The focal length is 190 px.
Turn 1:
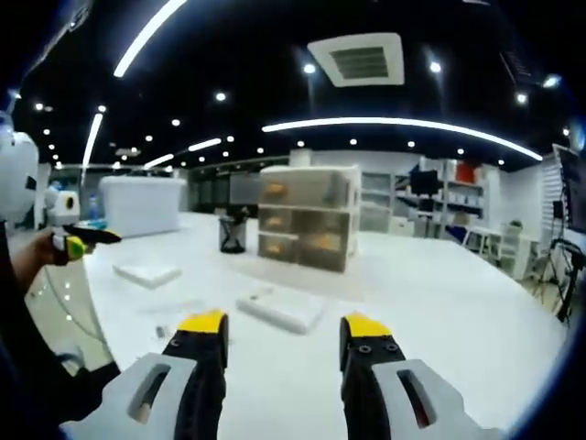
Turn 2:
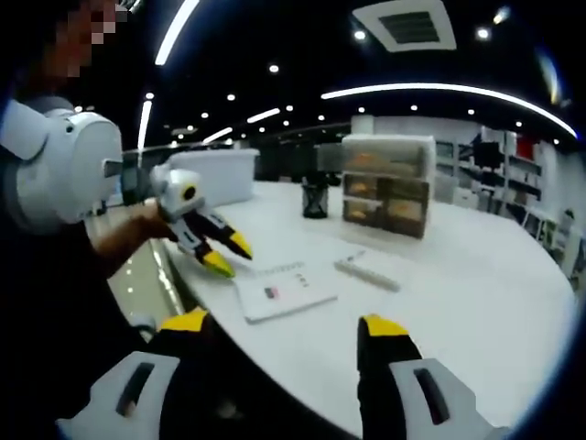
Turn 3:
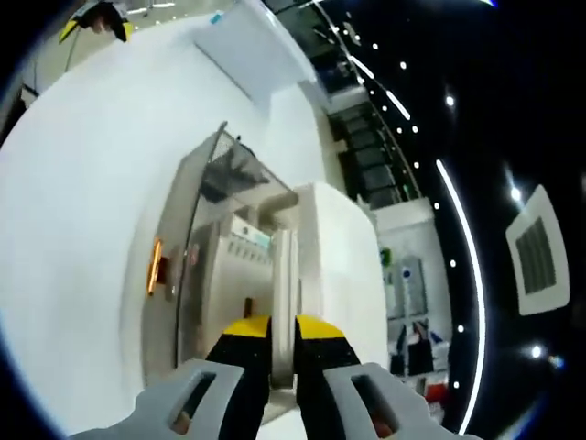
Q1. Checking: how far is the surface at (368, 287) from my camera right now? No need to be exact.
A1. 9 inches

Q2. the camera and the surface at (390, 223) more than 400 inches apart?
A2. nope

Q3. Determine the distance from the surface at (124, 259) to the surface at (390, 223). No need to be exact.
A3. 209 inches

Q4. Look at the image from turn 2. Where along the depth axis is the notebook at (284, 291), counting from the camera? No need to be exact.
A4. 9 inches

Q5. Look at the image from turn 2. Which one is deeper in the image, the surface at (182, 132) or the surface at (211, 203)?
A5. the surface at (182, 132)

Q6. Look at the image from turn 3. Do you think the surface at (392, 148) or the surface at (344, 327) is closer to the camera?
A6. the surface at (344, 327)

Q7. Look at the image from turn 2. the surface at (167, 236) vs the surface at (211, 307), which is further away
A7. the surface at (167, 236)

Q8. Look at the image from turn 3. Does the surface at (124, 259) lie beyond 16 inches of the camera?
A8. nope

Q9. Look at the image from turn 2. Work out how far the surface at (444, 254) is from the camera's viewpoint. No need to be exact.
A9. 12 inches

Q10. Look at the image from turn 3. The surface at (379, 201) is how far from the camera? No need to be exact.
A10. 190 inches

